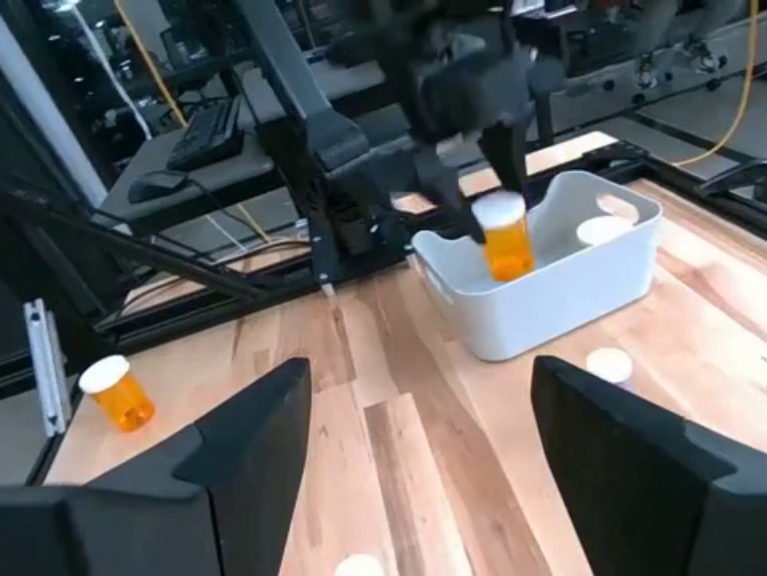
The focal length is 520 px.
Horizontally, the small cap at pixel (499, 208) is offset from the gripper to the right.
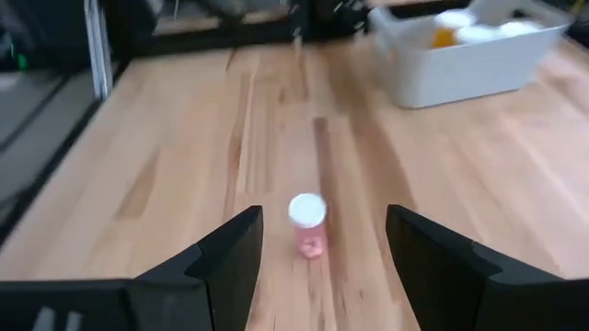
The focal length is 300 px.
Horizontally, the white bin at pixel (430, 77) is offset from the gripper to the right.
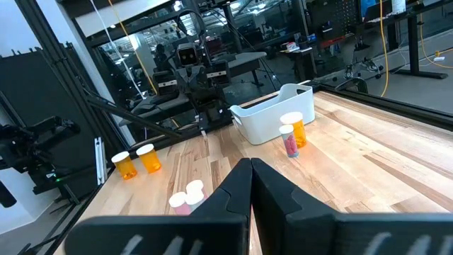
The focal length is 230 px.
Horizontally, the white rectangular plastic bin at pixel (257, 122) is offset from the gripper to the right.
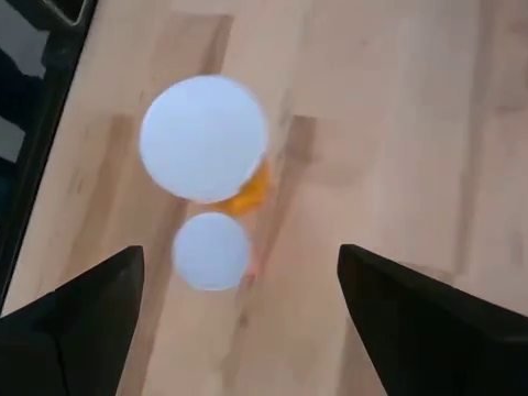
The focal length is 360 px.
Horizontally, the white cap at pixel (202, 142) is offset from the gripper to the left.
